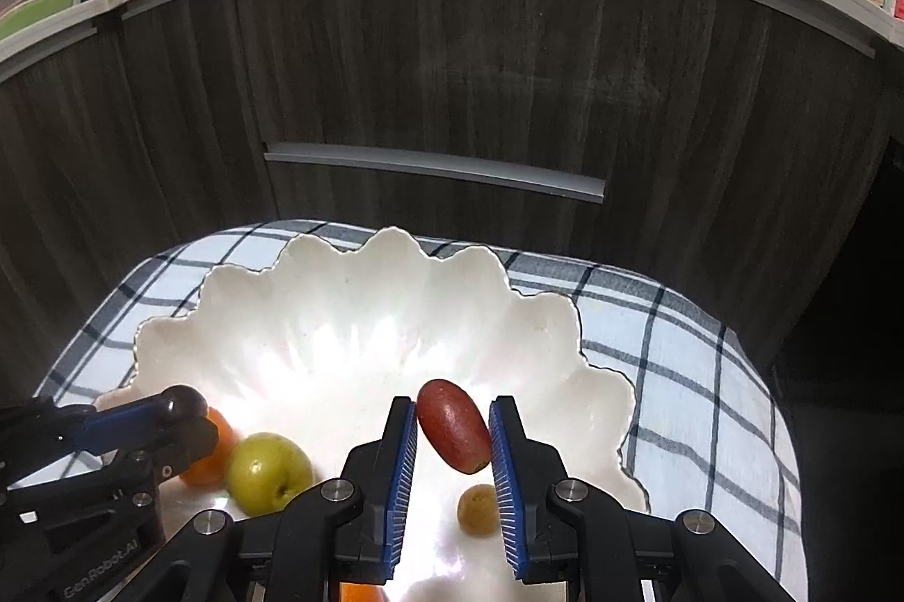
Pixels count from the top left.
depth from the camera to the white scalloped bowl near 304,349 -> 277 mm
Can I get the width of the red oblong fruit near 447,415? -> 17 mm
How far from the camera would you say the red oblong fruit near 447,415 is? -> 116 mm
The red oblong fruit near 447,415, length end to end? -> 30 mm
